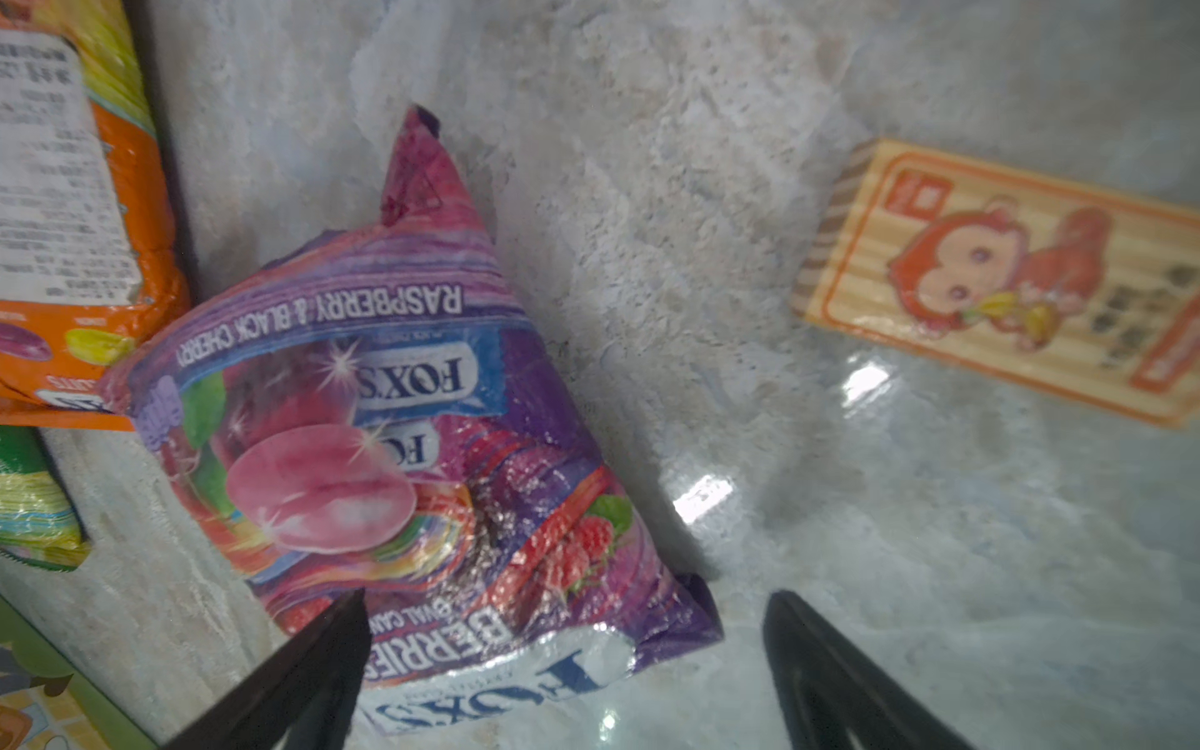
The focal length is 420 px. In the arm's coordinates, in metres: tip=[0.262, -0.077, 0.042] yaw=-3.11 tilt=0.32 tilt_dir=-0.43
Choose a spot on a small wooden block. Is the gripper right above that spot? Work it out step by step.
Small wooden block: at (1007, 279)
Going straight down, the gripper lands at: (568, 598)
Gap right in the picture: about 0.070 m
Gap up in the picture: about 0.070 m
Picture right, in the arm's axes = (cos(yaw), sin(yaw)) = (cos(-3.11), sin(-3.11)) = (-1.000, -0.032)
Picture up, in the arm's axes = (-sin(yaw), cos(yaw)) = (0.032, -1.000)
Move = gap right * picture right + gap up * picture up = 0.070 * (-1.000, -0.032) + 0.070 * (0.032, -1.000) = (-0.068, -0.072) m
New position = tip + move = (0.262, -0.077) + (-0.068, -0.072) = (0.194, -0.149) m
Distance to move = sqrt((-0.068)^2 + (-0.072)^2) = 0.099 m
Lined up (within 0.02 m)? 0.099 >= 0.02, so no
